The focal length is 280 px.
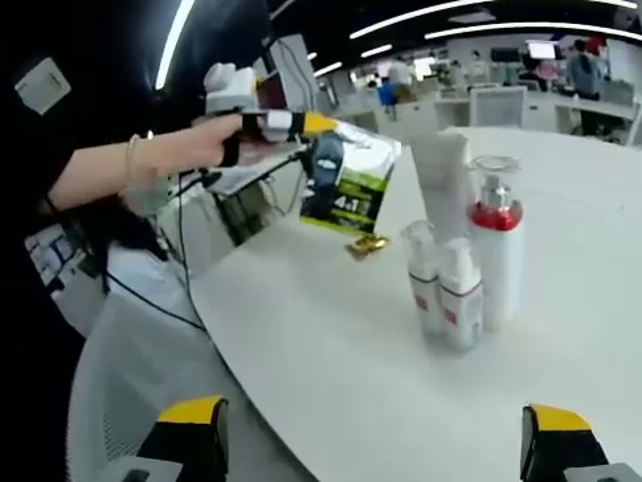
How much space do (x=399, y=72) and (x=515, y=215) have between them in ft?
13.613

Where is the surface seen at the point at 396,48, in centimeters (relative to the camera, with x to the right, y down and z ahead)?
(117.3, -355.4, 406.5)

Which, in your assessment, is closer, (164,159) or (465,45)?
(164,159)

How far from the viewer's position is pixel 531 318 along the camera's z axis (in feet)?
0.725

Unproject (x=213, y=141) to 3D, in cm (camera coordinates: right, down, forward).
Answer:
(-15.2, -14.1, 35.3)

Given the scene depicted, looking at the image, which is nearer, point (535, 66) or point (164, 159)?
point (164, 159)

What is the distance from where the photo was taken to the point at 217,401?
9.3 centimetres

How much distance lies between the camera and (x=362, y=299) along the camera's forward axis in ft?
1.141

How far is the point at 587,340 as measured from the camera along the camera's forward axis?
165mm

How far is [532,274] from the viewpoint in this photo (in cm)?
26.7

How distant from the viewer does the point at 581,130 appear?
1.883 m

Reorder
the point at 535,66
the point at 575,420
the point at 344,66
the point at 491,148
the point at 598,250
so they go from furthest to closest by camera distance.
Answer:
the point at 344,66, the point at 535,66, the point at 491,148, the point at 598,250, the point at 575,420

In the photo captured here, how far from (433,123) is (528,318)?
2727mm

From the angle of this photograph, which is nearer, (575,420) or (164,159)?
(575,420)

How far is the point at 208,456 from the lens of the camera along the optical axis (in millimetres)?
62

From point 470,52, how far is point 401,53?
122.0cm

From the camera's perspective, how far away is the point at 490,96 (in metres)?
1.377

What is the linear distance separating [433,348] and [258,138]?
1.195ft

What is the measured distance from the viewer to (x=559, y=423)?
0.168 ft

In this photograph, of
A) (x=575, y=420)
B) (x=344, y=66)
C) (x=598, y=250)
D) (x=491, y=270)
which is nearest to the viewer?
(x=575, y=420)

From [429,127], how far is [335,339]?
2.765 metres

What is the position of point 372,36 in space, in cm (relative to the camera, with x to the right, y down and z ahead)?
(74.8, -382.4, 409.3)

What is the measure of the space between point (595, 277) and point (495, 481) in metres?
0.271
